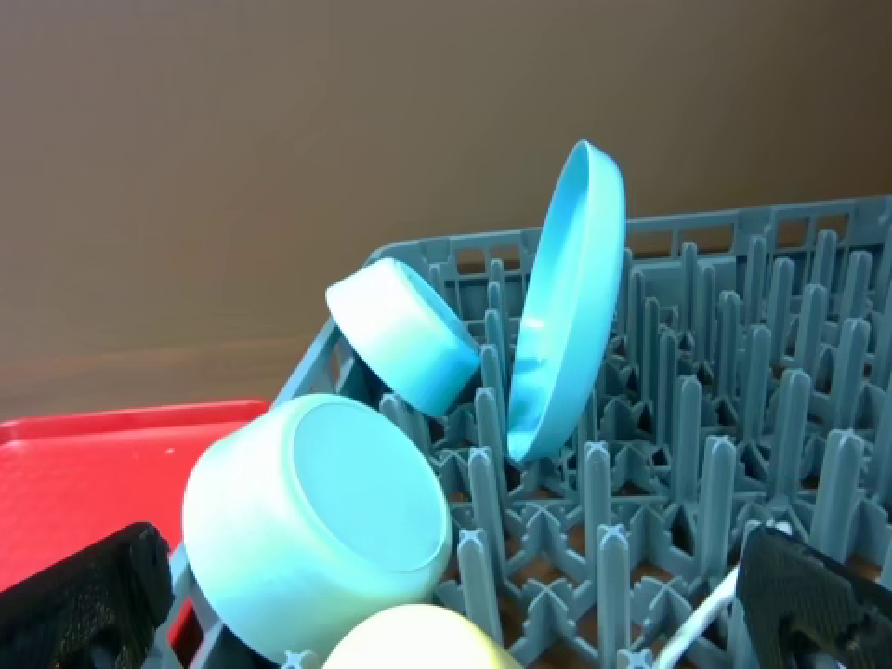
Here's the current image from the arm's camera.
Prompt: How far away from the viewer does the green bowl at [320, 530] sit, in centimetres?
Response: around 21.8 cm

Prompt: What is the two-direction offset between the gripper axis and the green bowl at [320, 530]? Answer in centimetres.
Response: left: 4.8 cm, then down: 8.4 cm

